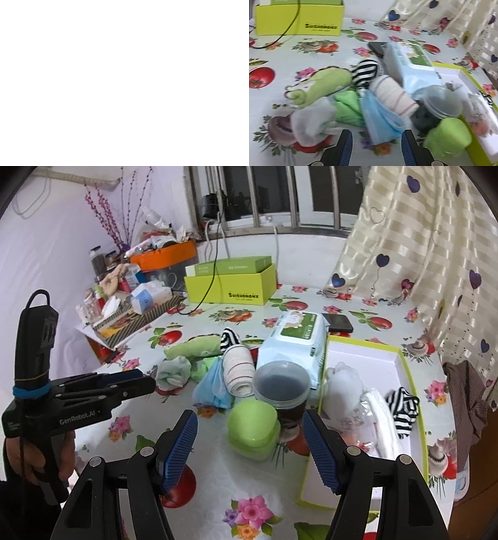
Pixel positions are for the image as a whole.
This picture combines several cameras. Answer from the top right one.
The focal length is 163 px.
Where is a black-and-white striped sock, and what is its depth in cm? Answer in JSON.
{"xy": [367, 72], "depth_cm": 25.2}
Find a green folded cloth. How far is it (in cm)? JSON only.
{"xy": [350, 110], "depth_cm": 24.7}
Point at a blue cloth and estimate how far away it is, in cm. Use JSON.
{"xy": [379, 119], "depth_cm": 21.7}
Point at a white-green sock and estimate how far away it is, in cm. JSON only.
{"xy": [313, 122], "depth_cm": 17.8}
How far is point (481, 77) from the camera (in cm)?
44.5
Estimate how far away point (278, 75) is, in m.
0.279
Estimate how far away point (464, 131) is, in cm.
19.6
